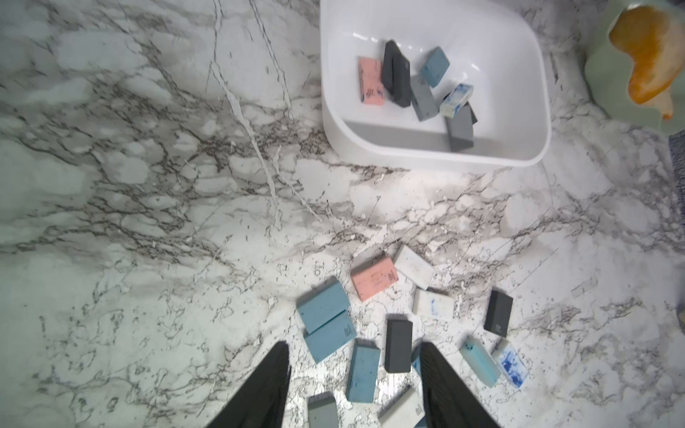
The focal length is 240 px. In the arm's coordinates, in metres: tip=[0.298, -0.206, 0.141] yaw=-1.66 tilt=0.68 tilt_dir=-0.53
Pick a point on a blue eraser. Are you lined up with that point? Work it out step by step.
Blue eraser: pixel (329, 302)
Spot straight below the gripper: (304, 297)
Gap right in the image ≈ 0.021 m
Gap up in the image ≈ -0.004 m
Image right, in the arm's axes = (cos(yaw), sin(yaw)) = (cos(-1.66), sin(-1.66)) = (-0.089, -0.996)
Image up, in the arm's axes = (-sin(yaw), cos(yaw)) = (0.996, -0.089)
Move = gap right * image right + gap up * image up = 0.021 * (-0.089, -0.996) + (-0.004) * (0.996, -0.089) = (-0.006, -0.021) m
Target = tip + move = (0.298, -0.206) + (-0.006, -0.021) = (0.292, -0.227) m
Length of the move = sqrt((-0.006)^2 + (-0.021)^2) = 0.022 m
Lined up (within 0.02 m)? 0.022 >= 0.02, so no
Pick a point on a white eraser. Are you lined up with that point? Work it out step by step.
White eraser: pixel (410, 263)
Spot straight below the gripper: (304, 297)
Gap right in the image ≈ 0.104 m
Gap up in the image ≈ 0.025 m
Image right, in the arm's axes = (cos(yaw), sin(yaw)) = (cos(-1.66), sin(-1.66)) = (-0.089, -0.996)
Image up, in the arm's axes = (-sin(yaw), cos(yaw)) = (0.996, -0.089)
Move = gap right * image right + gap up * image up = 0.104 * (-0.089, -0.996) + 0.025 * (0.996, -0.089) = (0.016, -0.106) m
Target = tip + move = (0.298, -0.206) + (0.016, -0.106) = (0.314, -0.312) m
Length of the move = sqrt(0.016^2 + (-0.106)^2) = 0.107 m
Lined up (within 0.02 m)? 0.107 >= 0.02, so no
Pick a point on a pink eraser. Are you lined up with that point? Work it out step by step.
Pink eraser: pixel (376, 278)
Spot straight below the gripper: (304, 297)
Gap right in the image ≈ 0.067 m
Gap up in the image ≈ 0.013 m
Image right, in the arm's axes = (cos(yaw), sin(yaw)) = (cos(-1.66), sin(-1.66)) = (-0.089, -0.996)
Image up, in the arm's axes = (-sin(yaw), cos(yaw)) = (0.996, -0.089)
Move = gap right * image right + gap up * image up = 0.067 * (-0.089, -0.996) + 0.013 * (0.996, -0.089) = (0.007, -0.068) m
Target = tip + move = (0.298, -0.206) + (0.007, -0.068) = (0.305, -0.274) m
Length of the move = sqrt(0.007^2 + (-0.068)^2) = 0.068 m
Lined up (within 0.02 m)? 0.068 >= 0.02, so no
